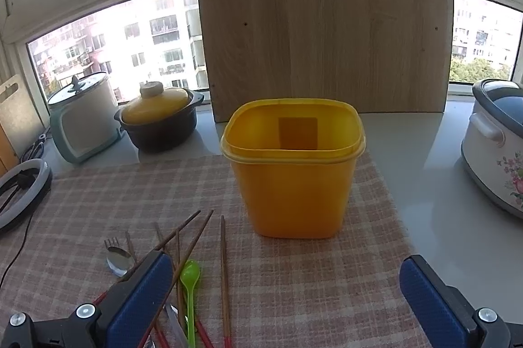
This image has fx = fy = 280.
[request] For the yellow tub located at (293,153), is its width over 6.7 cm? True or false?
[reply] true
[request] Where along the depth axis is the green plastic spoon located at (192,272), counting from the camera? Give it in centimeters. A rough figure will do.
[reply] About 30 cm.
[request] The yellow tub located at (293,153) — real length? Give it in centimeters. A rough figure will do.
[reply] About 17 cm, I think.
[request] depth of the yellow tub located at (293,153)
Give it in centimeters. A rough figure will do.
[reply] Roughly 25 cm from the viewpoint.
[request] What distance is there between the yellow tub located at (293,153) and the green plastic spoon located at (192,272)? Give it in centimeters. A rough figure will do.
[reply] Estimated: 18 cm.
